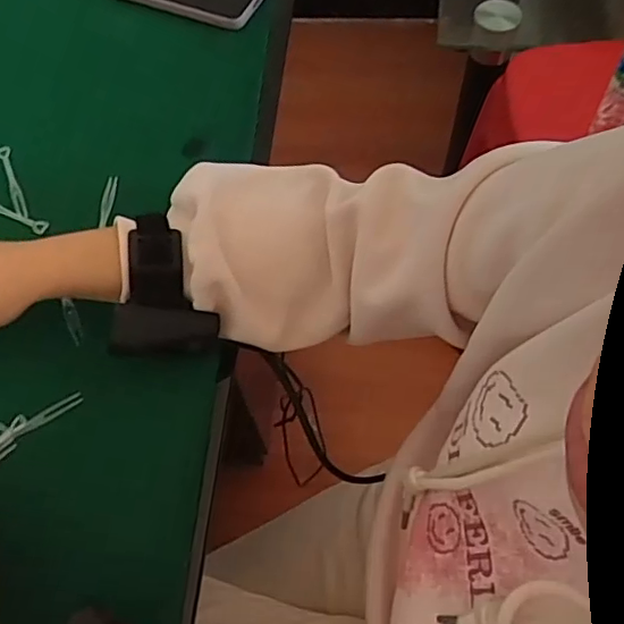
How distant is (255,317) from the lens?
448 millimetres

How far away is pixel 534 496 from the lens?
30.9 cm

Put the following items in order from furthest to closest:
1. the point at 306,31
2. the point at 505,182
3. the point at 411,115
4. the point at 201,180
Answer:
1. the point at 306,31
2. the point at 411,115
3. the point at 201,180
4. the point at 505,182

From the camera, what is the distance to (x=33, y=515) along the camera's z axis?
18.81 inches

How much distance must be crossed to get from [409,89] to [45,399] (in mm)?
1147

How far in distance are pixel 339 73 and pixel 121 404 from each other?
1.144m

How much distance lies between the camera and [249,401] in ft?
3.487

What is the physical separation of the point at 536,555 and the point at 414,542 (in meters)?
0.088

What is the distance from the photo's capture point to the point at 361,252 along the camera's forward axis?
1.347 feet

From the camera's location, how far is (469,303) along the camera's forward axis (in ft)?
1.307

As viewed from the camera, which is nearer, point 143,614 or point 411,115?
point 143,614

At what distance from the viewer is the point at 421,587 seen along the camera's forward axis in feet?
1.255

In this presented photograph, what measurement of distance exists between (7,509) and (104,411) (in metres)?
0.095

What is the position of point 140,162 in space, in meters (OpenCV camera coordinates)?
(-0.148, -0.128, 0.555)

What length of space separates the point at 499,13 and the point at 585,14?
0.495 ft

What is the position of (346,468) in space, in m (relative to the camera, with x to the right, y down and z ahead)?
(0.059, 0.267, 1.121)

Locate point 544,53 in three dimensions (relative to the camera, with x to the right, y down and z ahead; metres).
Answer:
(0.356, -0.397, 1.000)

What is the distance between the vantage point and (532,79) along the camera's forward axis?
41.06 inches

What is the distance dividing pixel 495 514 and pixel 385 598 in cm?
15.5

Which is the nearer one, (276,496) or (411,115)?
(276,496)

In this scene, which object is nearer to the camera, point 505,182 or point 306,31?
point 505,182

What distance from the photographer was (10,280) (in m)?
0.418

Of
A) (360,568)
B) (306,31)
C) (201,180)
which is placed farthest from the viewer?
(306,31)
